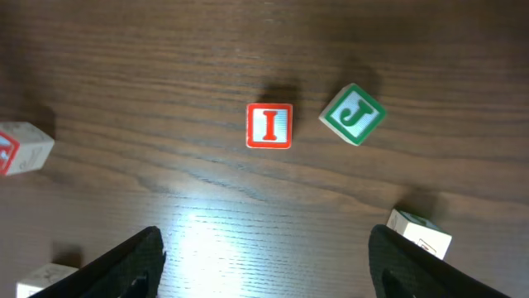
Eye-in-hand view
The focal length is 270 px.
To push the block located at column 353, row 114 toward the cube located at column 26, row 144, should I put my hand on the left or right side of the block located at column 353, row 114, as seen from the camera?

right

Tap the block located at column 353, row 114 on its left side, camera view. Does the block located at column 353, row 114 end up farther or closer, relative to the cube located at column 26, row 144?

farther

